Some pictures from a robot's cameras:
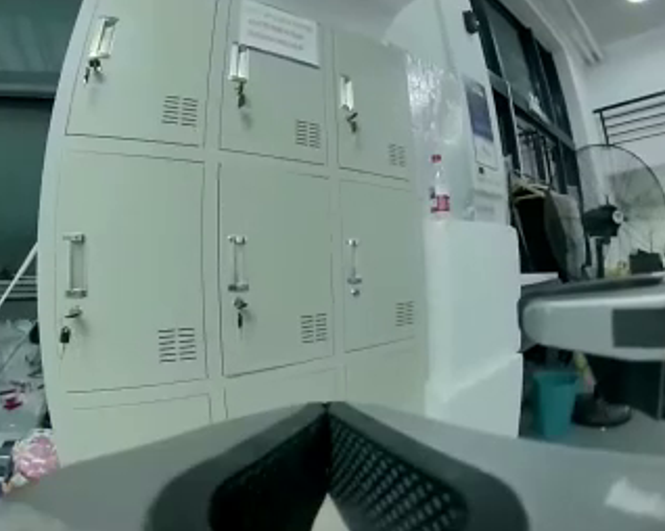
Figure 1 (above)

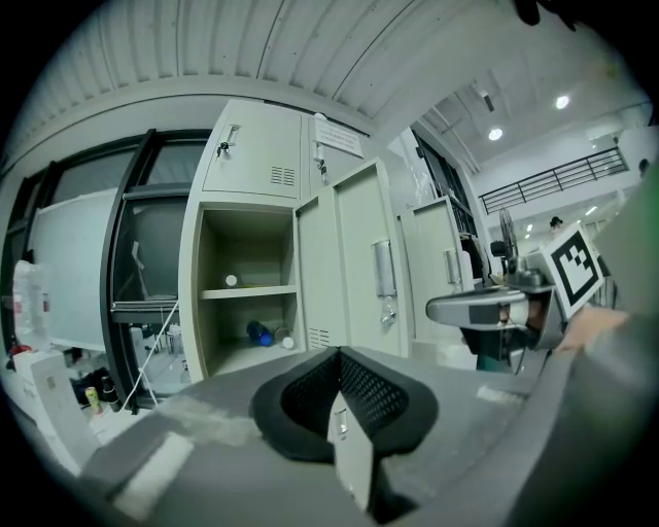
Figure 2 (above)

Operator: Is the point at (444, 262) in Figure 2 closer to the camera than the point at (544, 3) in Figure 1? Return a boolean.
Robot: True
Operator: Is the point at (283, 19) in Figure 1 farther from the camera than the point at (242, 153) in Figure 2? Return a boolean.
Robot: True
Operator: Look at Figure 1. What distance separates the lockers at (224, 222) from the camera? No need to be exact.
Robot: 0.59 m.
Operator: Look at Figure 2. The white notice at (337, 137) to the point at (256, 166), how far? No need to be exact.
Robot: 0.38 m.
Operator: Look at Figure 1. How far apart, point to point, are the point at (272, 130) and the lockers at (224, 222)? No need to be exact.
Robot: 0.24 m.
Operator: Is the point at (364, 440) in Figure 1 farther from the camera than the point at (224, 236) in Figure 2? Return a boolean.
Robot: False
